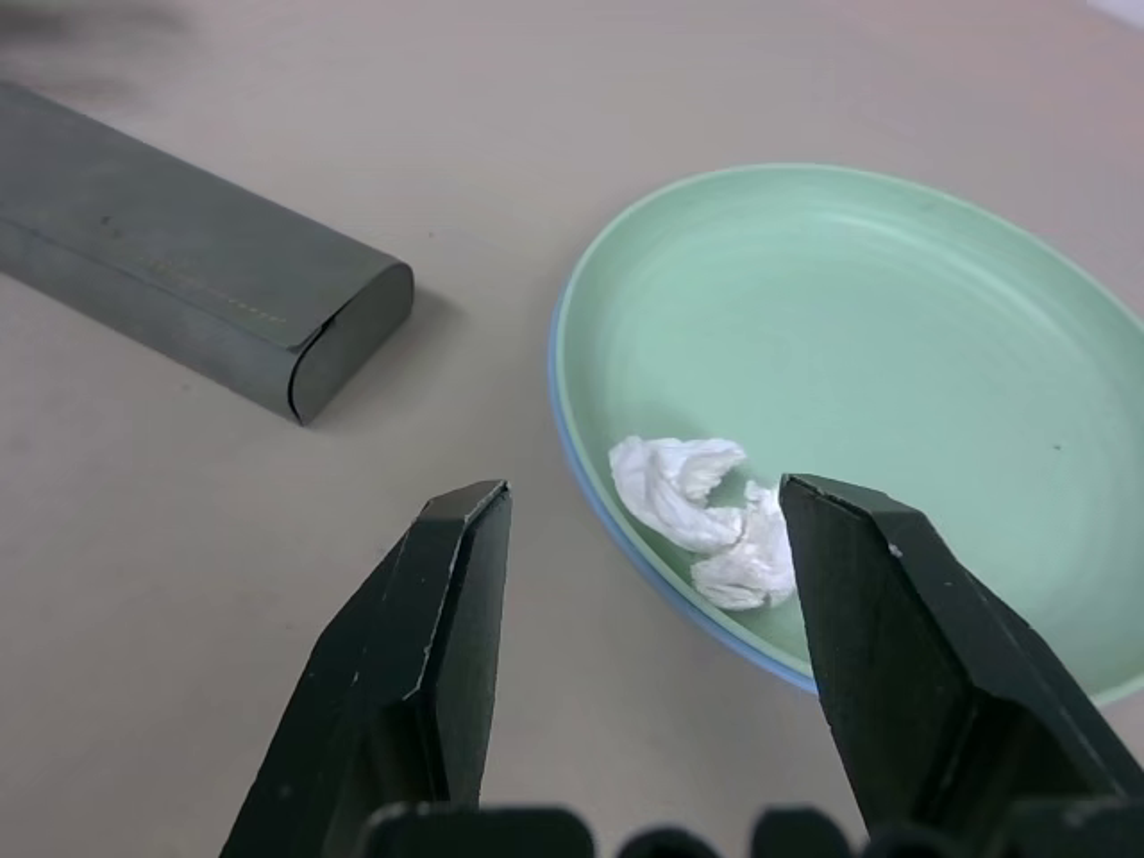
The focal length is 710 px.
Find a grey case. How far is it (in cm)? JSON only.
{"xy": [208, 272], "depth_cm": 19.7}
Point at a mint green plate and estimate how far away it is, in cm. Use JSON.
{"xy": [848, 322], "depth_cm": 24.8}
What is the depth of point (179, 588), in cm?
17.2
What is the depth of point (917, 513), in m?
0.077
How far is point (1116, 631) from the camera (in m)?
0.177
